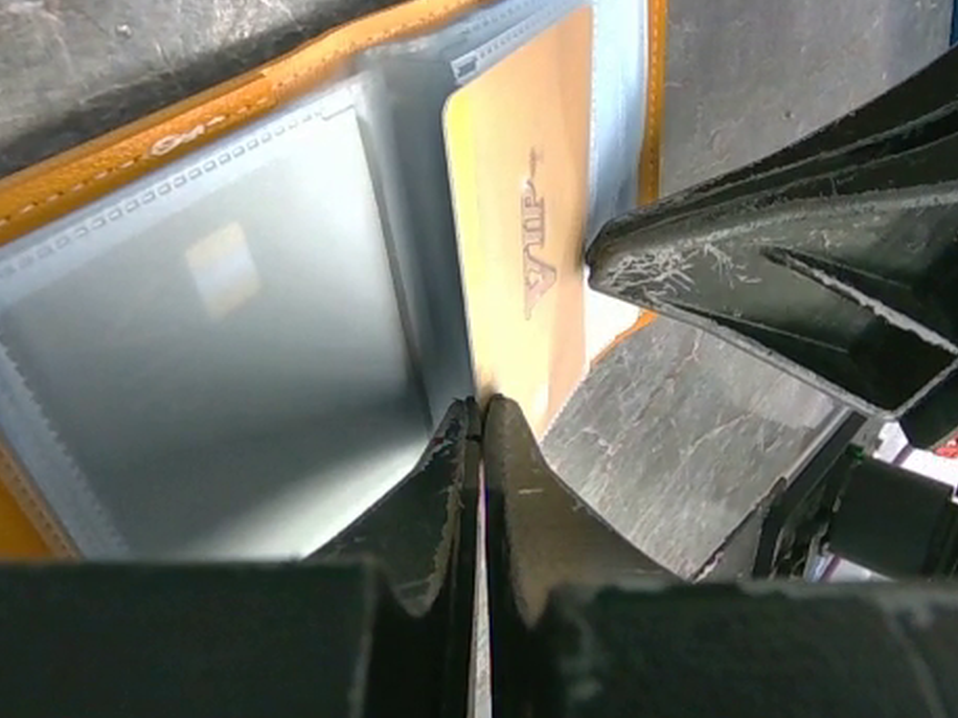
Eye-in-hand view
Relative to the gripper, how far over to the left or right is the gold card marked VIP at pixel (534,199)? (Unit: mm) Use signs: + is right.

+9

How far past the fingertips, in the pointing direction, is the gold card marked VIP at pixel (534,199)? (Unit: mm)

28

